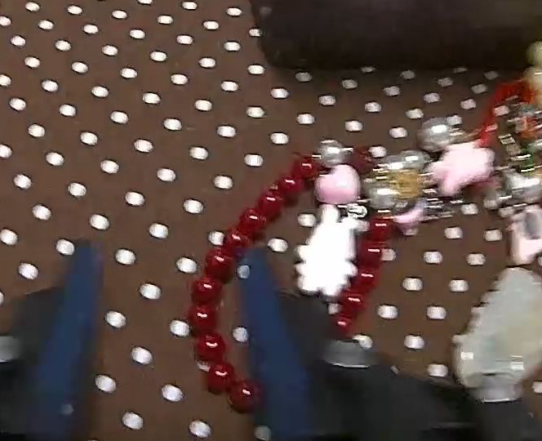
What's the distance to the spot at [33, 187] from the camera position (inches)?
approx. 5 inches
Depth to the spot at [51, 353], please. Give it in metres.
approx. 0.08 metres
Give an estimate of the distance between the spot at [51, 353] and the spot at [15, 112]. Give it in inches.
approx. 4 inches
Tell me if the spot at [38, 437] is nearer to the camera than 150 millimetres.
yes
